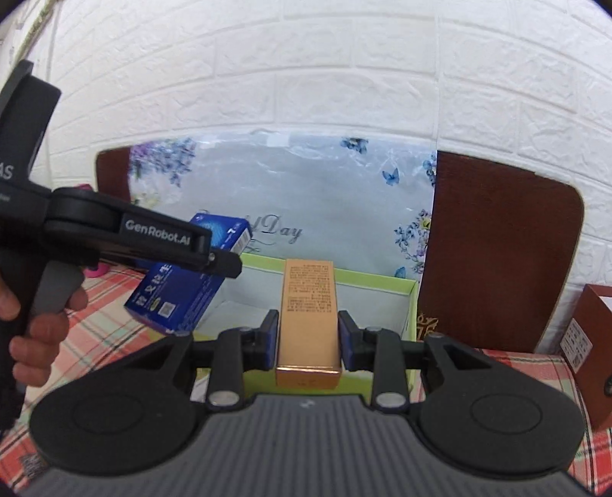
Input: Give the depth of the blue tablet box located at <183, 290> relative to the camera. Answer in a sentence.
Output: Seen from the camera, the blue tablet box located at <183, 290> lies at a depth of 180 millimetres.
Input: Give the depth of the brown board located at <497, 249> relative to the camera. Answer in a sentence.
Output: Seen from the camera, the brown board located at <497, 249> lies at a depth of 283 millimetres.
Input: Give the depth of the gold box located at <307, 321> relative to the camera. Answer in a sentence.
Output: Seen from the camera, the gold box located at <307, 321> lies at a depth of 123 millimetres.
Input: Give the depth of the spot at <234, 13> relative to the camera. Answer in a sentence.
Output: Seen from the camera, the spot at <234, 13> lies at a depth of 298 millimetres.
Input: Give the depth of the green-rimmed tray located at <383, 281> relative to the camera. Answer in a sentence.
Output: Seen from the camera, the green-rimmed tray located at <383, 281> lies at a depth of 330 millimetres.
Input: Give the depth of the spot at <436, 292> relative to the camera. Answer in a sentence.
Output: Seen from the camera, the spot at <436, 292> lies at a depth of 329 millimetres.
